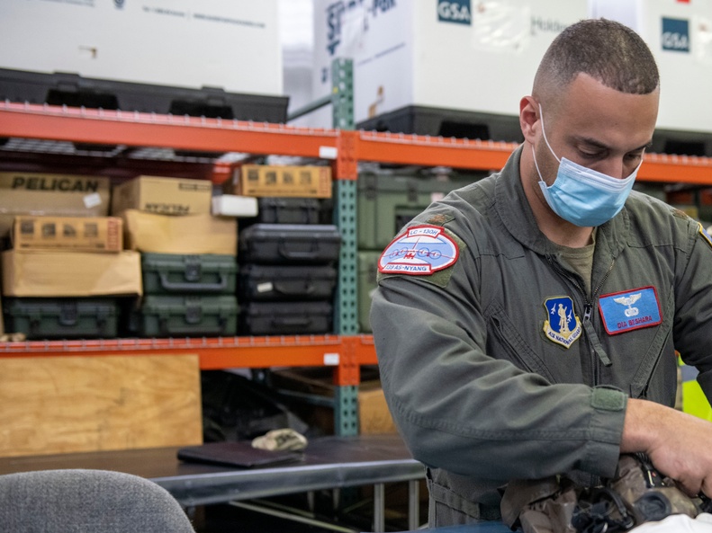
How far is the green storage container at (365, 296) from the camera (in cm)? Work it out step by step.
Edges: (370, 250), (361, 332)
Real span ~ 36.1 cm
Apparent span = sqrt((370 - 361)**2 + (332 - 250)**2) = 82 px
Focal length ~ 940 px
Distance = focal length * real span / apparent span = 940 * 36.1 / 82 = 413.8 cm
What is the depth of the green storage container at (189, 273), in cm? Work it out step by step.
Edges: (142, 272), (236, 274)
Real span ~ 38.4 cm
Apparent span = sqrt((236 - 142)**2 + (274 - 272)**2) = 94 px
Distance = focal length * real span / apparent span = 940 * 38.4 / 94 = 384.0 cm
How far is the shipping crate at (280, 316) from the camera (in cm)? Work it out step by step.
Edges: (239, 318), (333, 317)
Real span ~ 39.8 cm
Apparent span = sqrt((333 - 239)**2 + (318 - 317)**2) = 94 px
Distance = focal length * real span / apparent span = 940 * 39.8 / 94 = 398.0 cm
